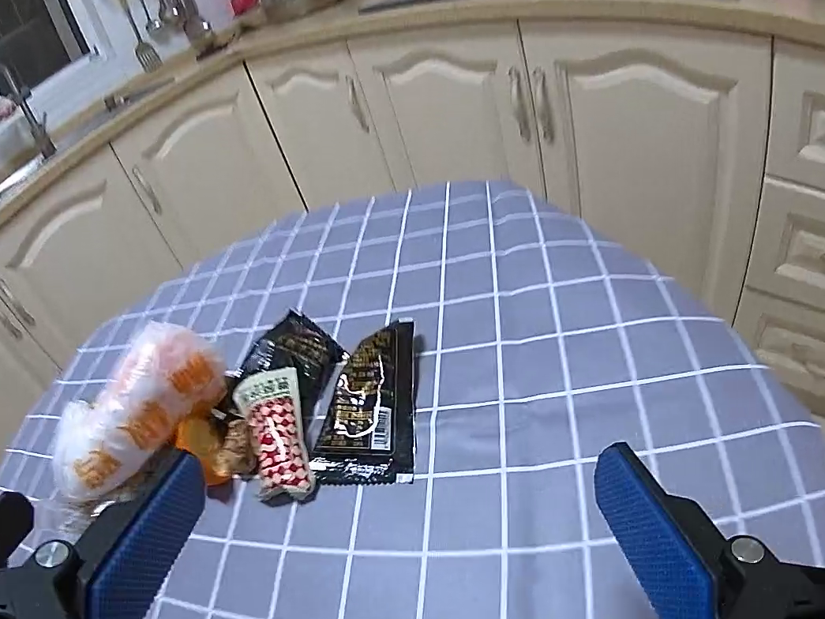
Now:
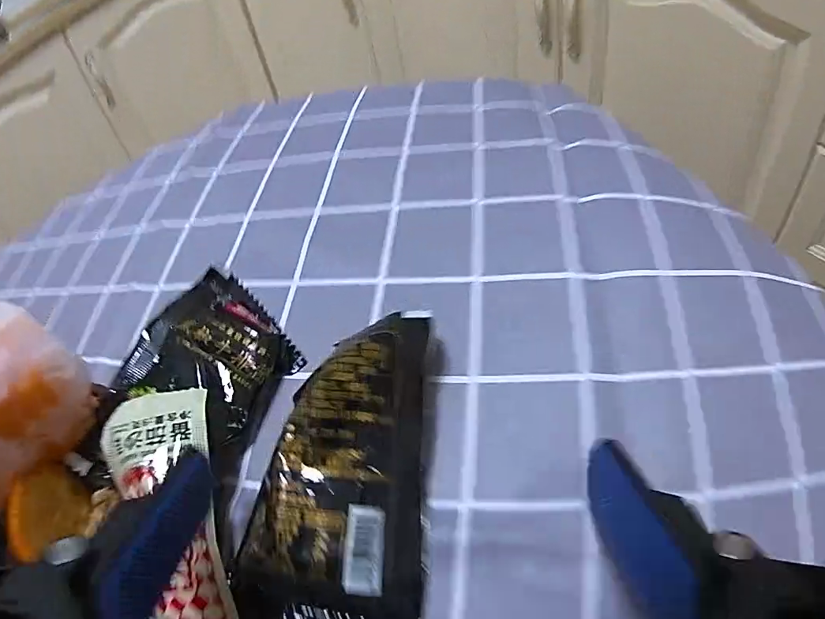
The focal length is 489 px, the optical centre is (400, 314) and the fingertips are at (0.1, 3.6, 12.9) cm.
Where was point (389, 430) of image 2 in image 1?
[393, 371]
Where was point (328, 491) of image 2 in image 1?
[362, 401]
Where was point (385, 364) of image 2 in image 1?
[389, 341]
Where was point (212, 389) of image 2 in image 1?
[298, 368]
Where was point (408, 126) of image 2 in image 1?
[403, 221]
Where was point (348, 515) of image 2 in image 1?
[373, 412]
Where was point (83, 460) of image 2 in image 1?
[220, 412]
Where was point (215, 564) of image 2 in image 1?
[302, 449]
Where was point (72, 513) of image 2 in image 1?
[211, 442]
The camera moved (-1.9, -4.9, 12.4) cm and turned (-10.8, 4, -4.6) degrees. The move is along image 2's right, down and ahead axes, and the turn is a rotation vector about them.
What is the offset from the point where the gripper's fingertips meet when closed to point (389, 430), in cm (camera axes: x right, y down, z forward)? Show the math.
Match in image 1: (393, 371)
Lens distortion: small
Corrected for the turn = (393, 371) rotated by (10.8, -4, 4.6) degrees = (358, 276)
Shift in y = 276 - 430 = -154 px
Pixels from centre = 276 - 314 = -38 px
Depth = (focal length · move down - pixels from centre · move ahead) / shift = (489 · (-4.9) - (-38) · 12.4) / (-154) = (-2396.1 - (-471.2)) / (-154) = -1924.9 / (-154) = 12.5 cm
Right of the camera = (x - centre x) · depth / focal length = (389 - 400) · 12.5 / 489 = -0.3 cm
Down from the camera = (y - centre y) · depth / focal length = (430 - 314) · 12.5 / 489 = 3.0 cm
Offset = (right, down, depth) - fingertips = (-0.3, 3.0, 12.5) - (0.1, 3.6, 12.9) = (-0.4, -0.6, -0.4) cm
Would closing now pinch that exact spot? yes
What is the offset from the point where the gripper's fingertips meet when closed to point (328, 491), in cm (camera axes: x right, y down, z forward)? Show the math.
Match in image 1: (362, 401)
Lens distortion: small
Corrected for the turn = (362, 401) rotated by (10.8, -4, 4.6) degrees = (325, 304)
Shift in y = 304 - 491 = -187 px
Pixels from centre = 304 - 314 = -10 px
Depth = (focal length · move down - pixels from centre · move ahead) / shift = (489 · (-4.9) - (-10) · 12.4) / (-187) = (-2396.1 - (-124)) / (-187) = -2272.1 / (-187) = 12.2 cm
Right of the camera ≈ -1.9 cm
Down from the camera ≈ 4.7 cm
Offset = (right, down, depth) - fingertips = (-1.9, 4.7, 12.2) - (0.1, 3.6, 12.9) = (-2.0, 1.1, -0.7) cm
Would closing now pinch that exact spot? maybe
